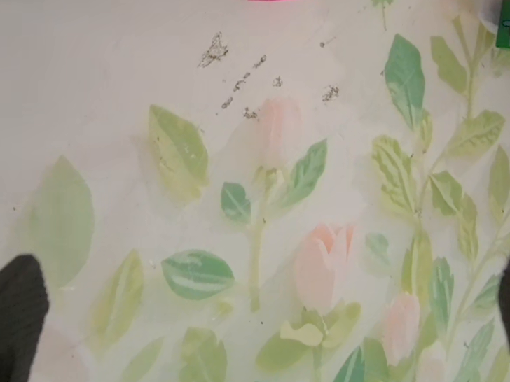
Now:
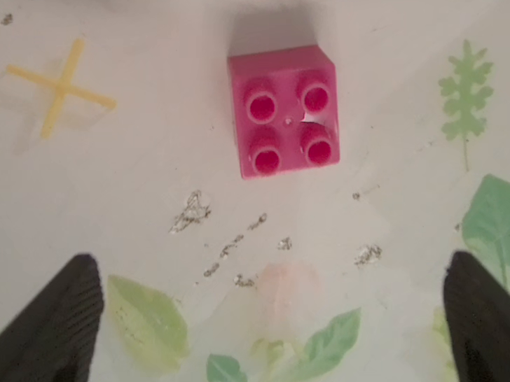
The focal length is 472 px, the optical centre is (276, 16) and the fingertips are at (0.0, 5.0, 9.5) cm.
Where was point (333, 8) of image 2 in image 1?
out of view
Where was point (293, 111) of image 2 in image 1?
out of view
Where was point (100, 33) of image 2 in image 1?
out of view
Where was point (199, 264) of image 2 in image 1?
[218, 97]
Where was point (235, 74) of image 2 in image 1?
out of view
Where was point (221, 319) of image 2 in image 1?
[233, 148]
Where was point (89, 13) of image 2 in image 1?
out of view
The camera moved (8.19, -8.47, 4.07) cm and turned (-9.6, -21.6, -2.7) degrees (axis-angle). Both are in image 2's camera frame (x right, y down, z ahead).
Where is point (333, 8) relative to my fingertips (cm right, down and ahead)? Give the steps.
Same point in image 1: out of view, so can't triangulate
Depth by eye ≈ 16.0 cm
Right of the camera = (x - centre x) * depth / focal length = (333 - 276) * 16.0 / 472 = 1.9 cm
Down from the camera = (y - centre y) * depth / focal length = (8 - 16) * 16.0 / 472 = -0.3 cm
Offset = (right, down, depth) - fingertips = (1.9, -0.3, 16.0) - (0.0, 5.0, 9.5) = (1.9, -5.3, 6.5) cm
Between the fingers? no
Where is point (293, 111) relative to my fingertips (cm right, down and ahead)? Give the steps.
Same point in image 1: out of view, so can't triangulate
Depth by eye ≈ 14.3 cm
Right of the camera ≈ 0.5 cm
Down from the camera ≈ 2.7 cm
Offset = (right, down, depth) - fingertips = (0.5, 2.7, 14.3) - (0.0, 5.0, 9.5) = (0.5, -2.3, 4.8) cm
Between the fingers? no
